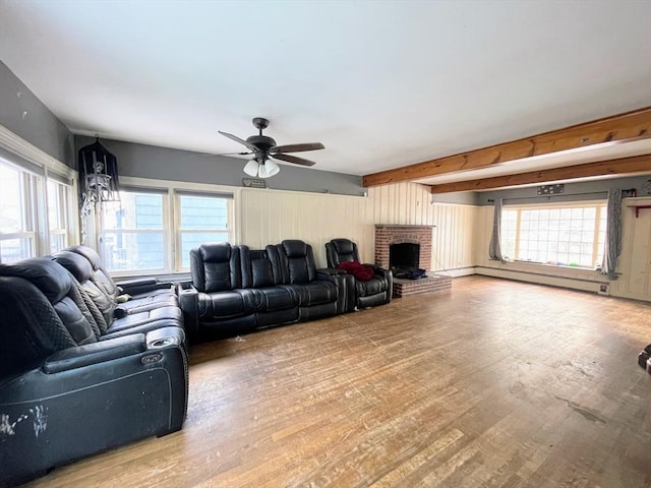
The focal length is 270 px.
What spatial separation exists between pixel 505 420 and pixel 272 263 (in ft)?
10.8

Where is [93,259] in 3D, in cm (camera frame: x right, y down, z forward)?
(-241, 16, 283)

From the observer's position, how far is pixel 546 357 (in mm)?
2848

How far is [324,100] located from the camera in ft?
7.61

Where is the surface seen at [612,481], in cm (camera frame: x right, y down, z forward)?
(154, 128, 147)

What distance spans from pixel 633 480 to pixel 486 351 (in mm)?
1511

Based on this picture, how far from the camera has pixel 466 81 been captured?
198cm

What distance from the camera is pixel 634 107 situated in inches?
92.0

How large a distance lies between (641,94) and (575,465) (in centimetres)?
268

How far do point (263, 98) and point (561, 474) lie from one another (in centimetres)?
318

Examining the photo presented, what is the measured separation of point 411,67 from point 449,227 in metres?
6.16

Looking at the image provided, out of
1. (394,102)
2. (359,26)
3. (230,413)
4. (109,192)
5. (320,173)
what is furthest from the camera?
(320,173)

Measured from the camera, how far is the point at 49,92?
2264 millimetres

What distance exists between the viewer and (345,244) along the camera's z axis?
5305 millimetres

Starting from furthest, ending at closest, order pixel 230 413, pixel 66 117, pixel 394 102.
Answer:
pixel 66 117
pixel 394 102
pixel 230 413

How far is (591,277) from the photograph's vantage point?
5.74 metres

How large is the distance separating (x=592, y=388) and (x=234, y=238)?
4.50 metres

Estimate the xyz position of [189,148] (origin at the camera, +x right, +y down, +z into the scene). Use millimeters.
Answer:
(-1958, -1371, 3945)

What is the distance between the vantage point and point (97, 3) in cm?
132

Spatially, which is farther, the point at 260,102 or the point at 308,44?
the point at 260,102

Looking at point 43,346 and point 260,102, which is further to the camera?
point 260,102

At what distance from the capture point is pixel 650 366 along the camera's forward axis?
256 cm

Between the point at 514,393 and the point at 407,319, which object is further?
the point at 407,319
